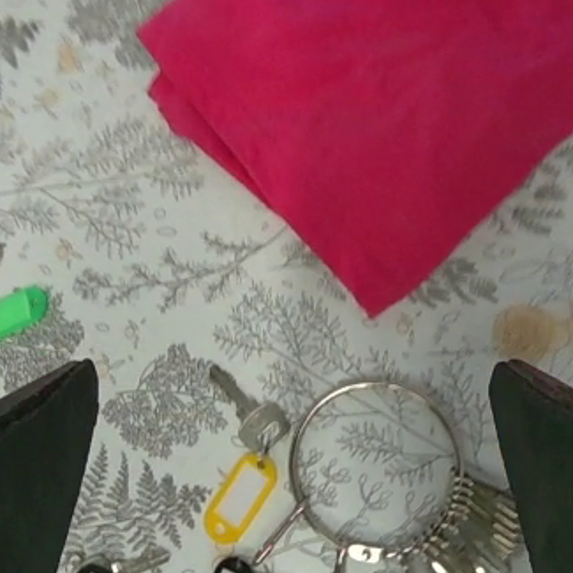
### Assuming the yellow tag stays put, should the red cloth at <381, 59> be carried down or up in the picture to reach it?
Down

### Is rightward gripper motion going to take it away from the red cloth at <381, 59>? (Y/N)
N

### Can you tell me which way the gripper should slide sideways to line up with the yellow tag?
Left

